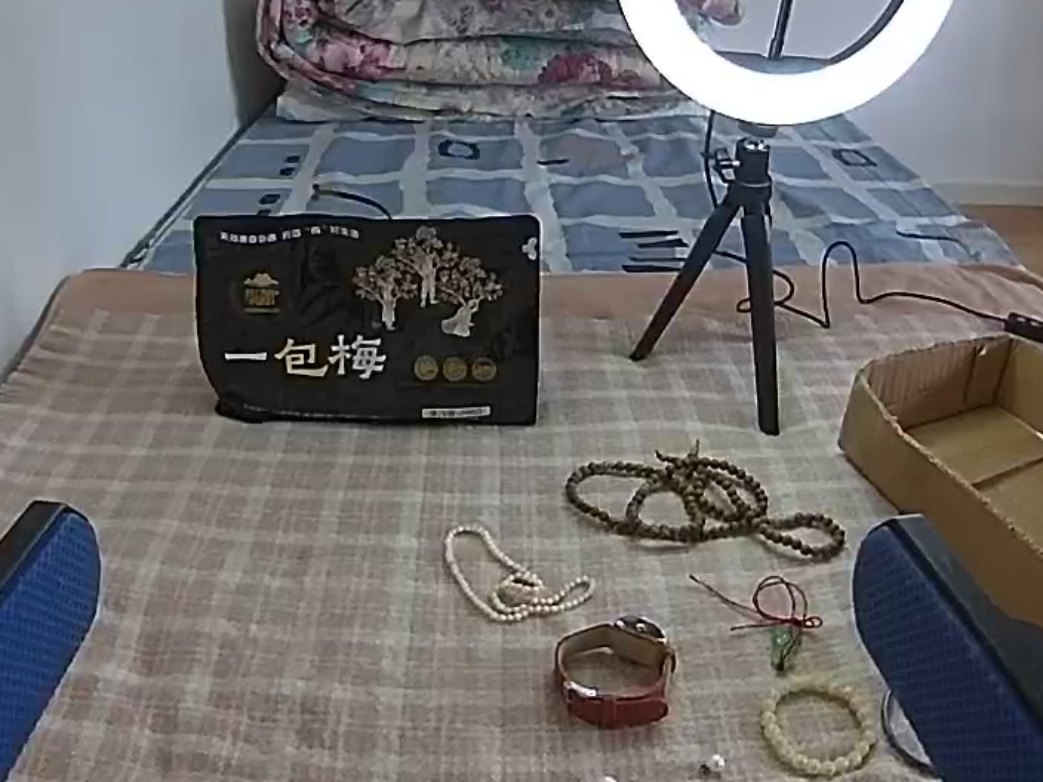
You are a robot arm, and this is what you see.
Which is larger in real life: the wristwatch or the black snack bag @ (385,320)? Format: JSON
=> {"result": "black snack bag"}
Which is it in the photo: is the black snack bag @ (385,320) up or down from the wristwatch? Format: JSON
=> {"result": "up"}
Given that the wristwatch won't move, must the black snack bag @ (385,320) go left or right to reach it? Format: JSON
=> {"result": "right"}
